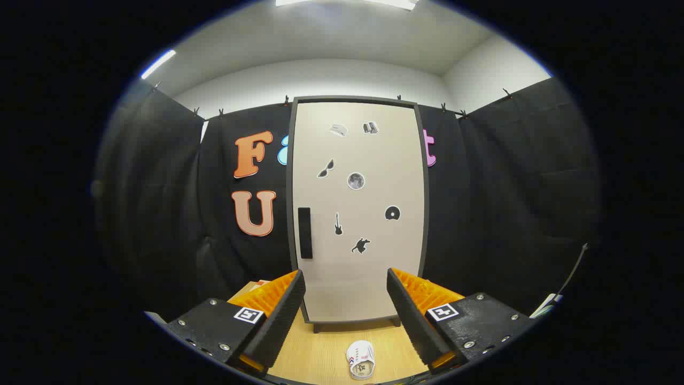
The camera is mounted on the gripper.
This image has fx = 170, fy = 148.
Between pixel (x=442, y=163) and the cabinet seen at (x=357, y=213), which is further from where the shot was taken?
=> Pixel (x=442, y=163)
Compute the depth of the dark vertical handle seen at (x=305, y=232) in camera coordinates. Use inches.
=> Roughly 16.7 inches
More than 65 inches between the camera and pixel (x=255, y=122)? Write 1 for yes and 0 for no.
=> 0
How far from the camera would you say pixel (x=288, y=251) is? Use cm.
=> Roughly 92.3 centimetres
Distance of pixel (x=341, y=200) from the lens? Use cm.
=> Roughly 43.5 centimetres
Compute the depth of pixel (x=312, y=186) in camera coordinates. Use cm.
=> Roughly 43.2 centimetres
